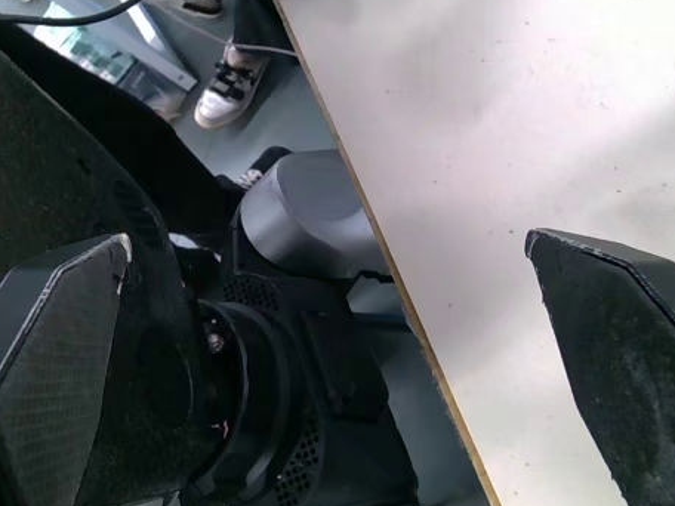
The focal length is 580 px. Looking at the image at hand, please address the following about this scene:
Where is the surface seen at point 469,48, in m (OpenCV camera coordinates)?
(0.045, -0.069, 0.195)

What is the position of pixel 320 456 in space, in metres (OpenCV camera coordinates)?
(-0.009, 0.108, 0.318)

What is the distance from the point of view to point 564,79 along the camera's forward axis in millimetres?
168

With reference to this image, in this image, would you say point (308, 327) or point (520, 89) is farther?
point (308, 327)

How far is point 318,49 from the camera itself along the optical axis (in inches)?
10.21

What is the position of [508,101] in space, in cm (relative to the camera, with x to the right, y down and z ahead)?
(5.2, -4.6, 17.8)

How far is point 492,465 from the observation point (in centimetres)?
15.7

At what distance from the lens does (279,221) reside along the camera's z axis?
1.380ft

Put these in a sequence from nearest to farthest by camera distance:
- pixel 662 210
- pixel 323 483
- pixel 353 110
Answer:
pixel 662 210 < pixel 353 110 < pixel 323 483

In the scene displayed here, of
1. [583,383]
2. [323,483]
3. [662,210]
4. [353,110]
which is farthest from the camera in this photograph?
[323,483]

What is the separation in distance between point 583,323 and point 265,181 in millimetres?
366

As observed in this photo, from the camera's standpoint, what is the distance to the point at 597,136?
15.7 cm

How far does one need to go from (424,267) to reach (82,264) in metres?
0.123

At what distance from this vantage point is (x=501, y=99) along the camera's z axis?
7.07 inches

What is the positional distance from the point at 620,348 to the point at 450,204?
0.350 ft

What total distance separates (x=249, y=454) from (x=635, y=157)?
0.240m

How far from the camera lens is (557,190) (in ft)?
0.523

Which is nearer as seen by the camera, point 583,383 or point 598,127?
point 583,383

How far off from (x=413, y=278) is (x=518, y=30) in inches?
3.37

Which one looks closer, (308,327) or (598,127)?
(598,127)

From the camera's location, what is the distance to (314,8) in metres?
0.268

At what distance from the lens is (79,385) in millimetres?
80
